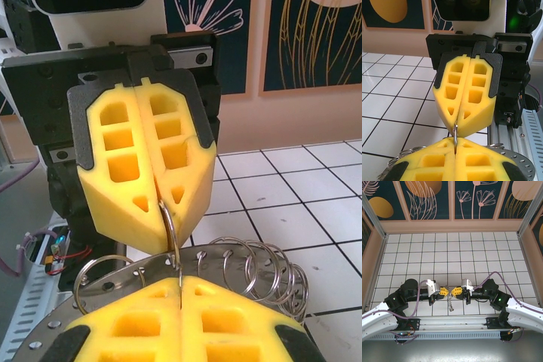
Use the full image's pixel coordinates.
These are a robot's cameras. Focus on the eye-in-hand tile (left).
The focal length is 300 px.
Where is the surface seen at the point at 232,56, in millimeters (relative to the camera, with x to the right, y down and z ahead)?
(111, -268, 646)

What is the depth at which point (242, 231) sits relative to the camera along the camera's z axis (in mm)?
458

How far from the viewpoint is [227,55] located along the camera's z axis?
0.643 m

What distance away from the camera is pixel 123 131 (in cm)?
11.0

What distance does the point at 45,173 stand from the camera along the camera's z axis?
639mm

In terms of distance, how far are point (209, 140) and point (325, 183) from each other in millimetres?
515

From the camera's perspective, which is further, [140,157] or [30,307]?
[30,307]

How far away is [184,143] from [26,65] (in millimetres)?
73

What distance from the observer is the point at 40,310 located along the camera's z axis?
0.355 m

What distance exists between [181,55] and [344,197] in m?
0.471

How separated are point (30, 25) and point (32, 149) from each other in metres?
0.530

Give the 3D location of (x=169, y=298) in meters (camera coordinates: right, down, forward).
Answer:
(-0.003, 0.030, 0.075)

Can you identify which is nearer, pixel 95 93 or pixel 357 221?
pixel 95 93

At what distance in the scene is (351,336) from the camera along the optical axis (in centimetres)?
31.2

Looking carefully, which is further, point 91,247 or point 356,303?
point 91,247

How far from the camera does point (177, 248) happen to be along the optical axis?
101 mm

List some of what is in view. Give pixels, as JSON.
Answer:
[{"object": "keyring", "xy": [265, 268]}]

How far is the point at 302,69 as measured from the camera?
680mm
